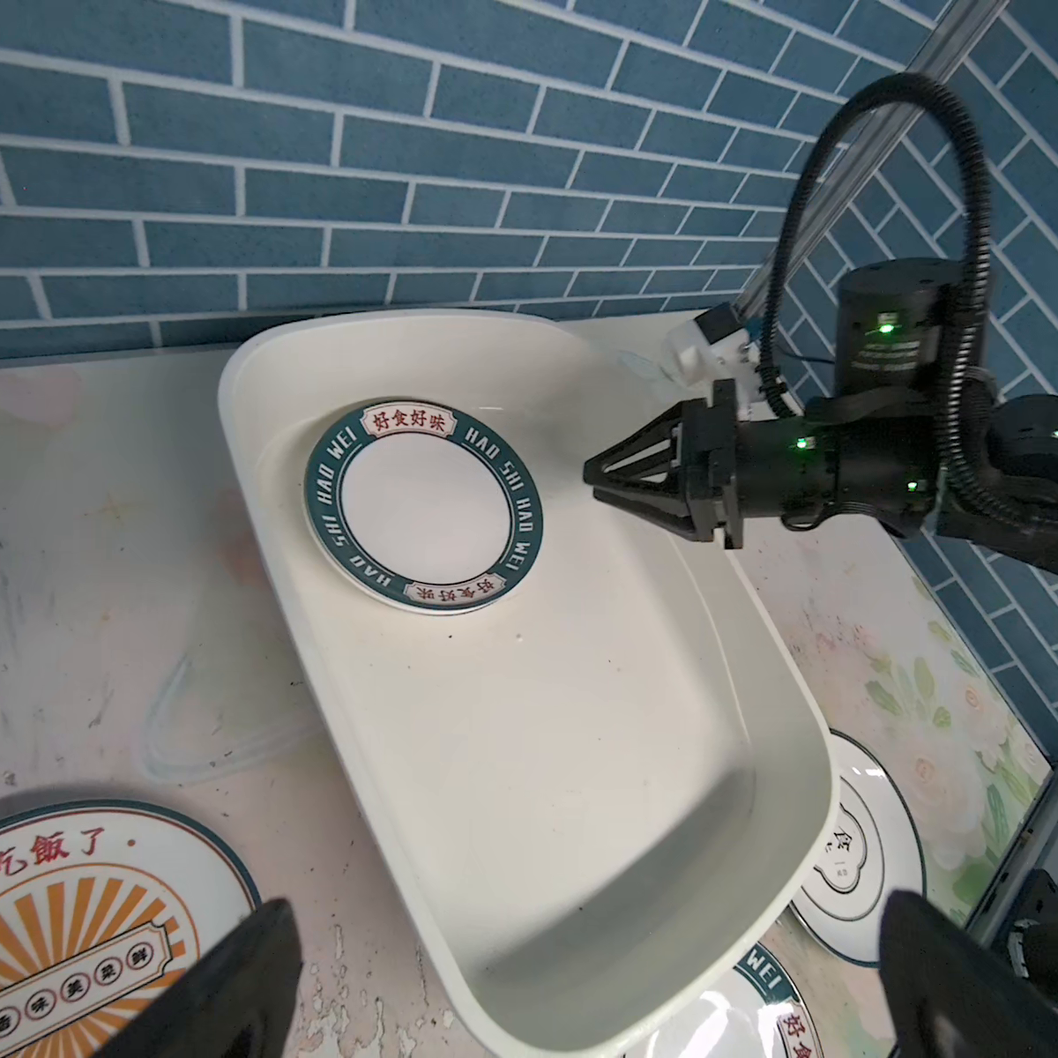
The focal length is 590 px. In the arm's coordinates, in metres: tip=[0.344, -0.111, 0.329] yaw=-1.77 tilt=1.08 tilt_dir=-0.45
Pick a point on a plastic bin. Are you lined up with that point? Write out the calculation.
Plastic bin: at (558, 733)
Spot straight below the gripper: (343, 965)
Offset right in the picture ~ 0.124 m
Offset up in the picture ~ 0.137 m
Picture right, in the arm's axes = (cos(yaw), sin(yaw)) = (cos(-1.77), sin(-1.77)) = (-0.198, -0.980)
Picture up, in the arm's axes = (-sin(yaw), cos(yaw)) = (0.980, -0.198)
Move = offset right * picture right + offset up * picture up = 0.124 * (-0.198, -0.980) + 0.137 * (0.980, -0.198) = (0.110, -0.149) m
Target = tip + move = (0.344, -0.111) + (0.110, -0.149) = (0.454, -0.260) m
Distance to move = sqrt(0.110**2 + (-0.149)**2) = 0.185 m
Lined up (within 0.02 m)? 0.185 >= 0.02, so no
